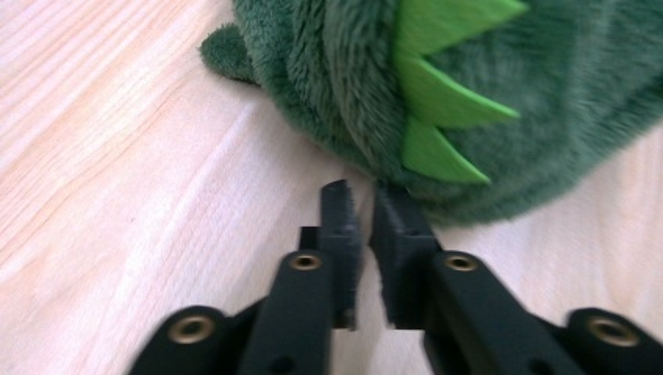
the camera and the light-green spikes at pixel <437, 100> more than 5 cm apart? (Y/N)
Y
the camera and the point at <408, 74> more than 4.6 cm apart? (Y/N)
Y
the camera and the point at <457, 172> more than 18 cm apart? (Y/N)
N
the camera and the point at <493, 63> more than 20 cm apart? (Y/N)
N
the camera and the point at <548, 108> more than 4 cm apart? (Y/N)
Y
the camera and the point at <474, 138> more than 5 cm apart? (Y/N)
Y
